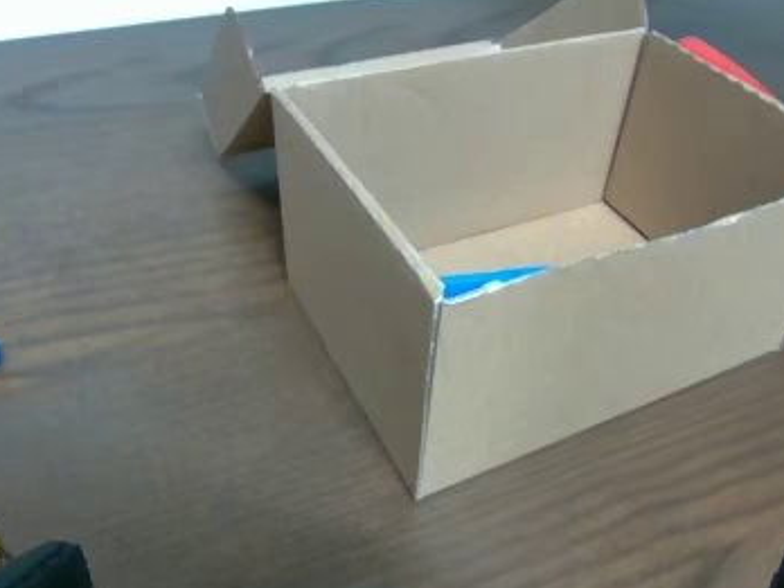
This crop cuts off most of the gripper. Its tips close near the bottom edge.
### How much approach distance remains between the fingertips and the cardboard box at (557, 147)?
30.9 cm more.

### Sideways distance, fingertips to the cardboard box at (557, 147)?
6.9 cm right, more or less.

